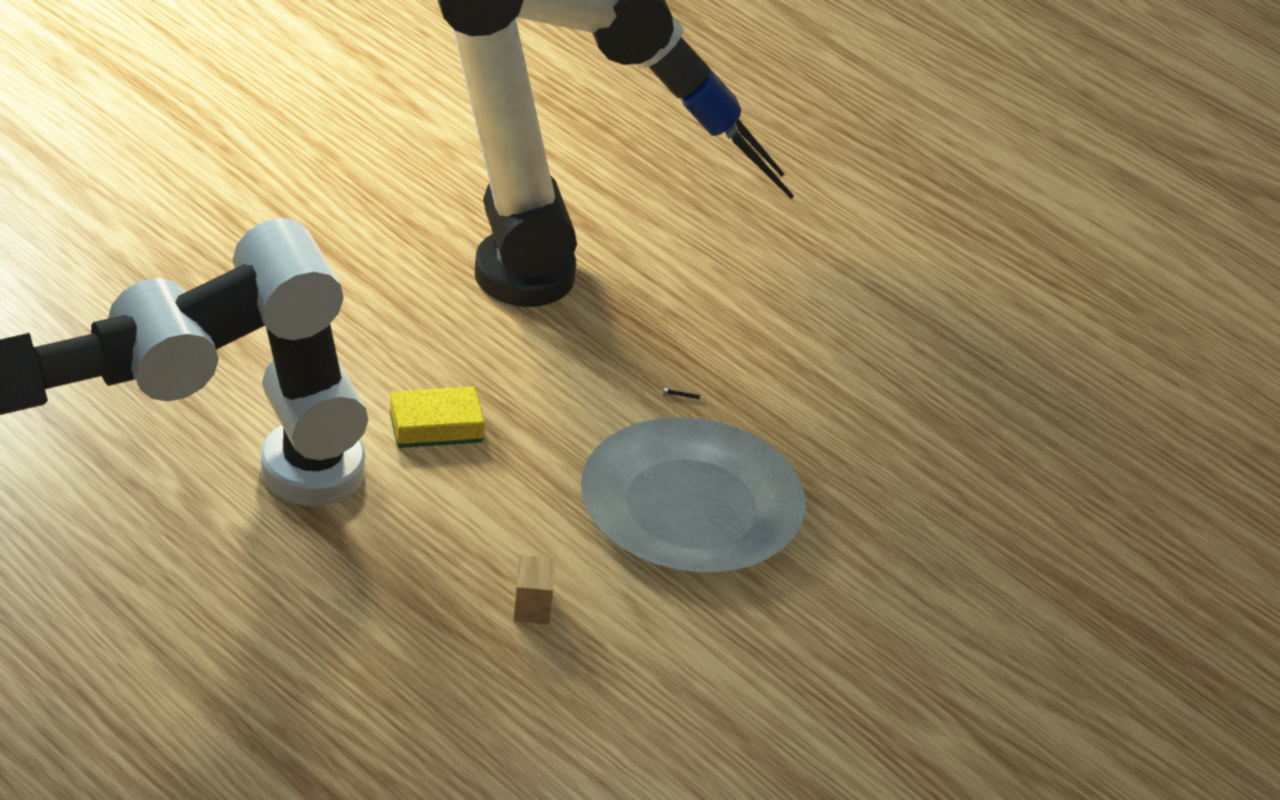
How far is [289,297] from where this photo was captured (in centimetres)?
292.7

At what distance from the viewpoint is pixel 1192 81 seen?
403.8 centimetres

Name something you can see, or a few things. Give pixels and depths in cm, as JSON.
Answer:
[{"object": "block", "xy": [534, 589], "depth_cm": 300.5}, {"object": "sponge", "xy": [436, 417], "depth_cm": 323.6}]

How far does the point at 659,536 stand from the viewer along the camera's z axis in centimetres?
316.3

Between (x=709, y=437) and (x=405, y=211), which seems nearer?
(x=709, y=437)

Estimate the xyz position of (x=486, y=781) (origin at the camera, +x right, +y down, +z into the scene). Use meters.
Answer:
(-0.163, 0.405, 2.856)

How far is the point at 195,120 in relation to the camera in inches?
145.61

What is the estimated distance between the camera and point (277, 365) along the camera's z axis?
304.3cm

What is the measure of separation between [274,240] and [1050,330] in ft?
3.660

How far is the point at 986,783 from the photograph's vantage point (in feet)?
9.608

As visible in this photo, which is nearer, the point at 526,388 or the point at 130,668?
the point at 130,668

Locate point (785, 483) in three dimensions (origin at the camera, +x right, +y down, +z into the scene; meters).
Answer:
(0.175, 0.100, 3.236)

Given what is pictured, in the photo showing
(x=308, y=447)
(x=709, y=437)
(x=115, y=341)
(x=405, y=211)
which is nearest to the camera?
(x=115, y=341)

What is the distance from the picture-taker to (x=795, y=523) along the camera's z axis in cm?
318.0

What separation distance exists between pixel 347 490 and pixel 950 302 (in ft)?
2.932

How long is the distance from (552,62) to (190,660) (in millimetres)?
1282

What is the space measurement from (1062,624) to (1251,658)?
22.1cm

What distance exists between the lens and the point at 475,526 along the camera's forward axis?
314.9cm
